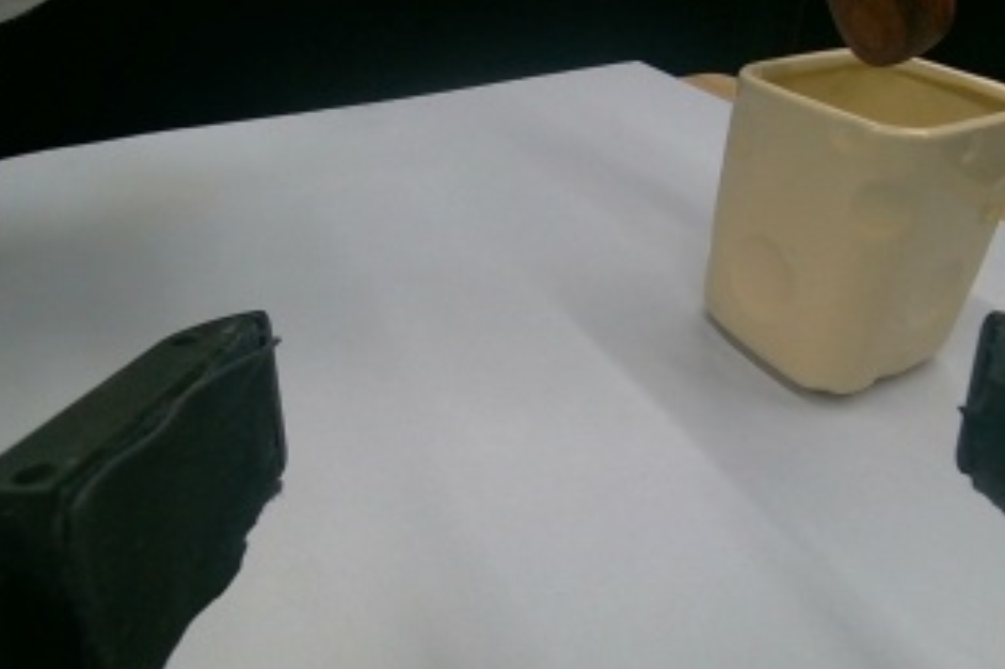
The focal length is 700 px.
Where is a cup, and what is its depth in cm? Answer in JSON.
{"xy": [872, 152], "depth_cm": 20.9}
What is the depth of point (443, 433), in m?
0.249
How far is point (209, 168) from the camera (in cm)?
42.9
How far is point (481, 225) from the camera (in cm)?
37.9
